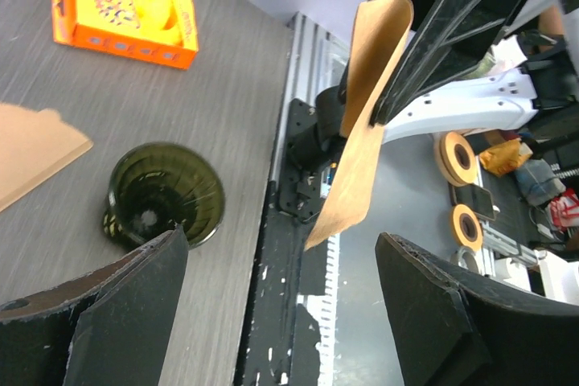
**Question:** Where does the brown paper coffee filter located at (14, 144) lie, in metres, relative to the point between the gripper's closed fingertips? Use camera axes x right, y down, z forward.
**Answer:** [-0.261, -0.066, 0.179]

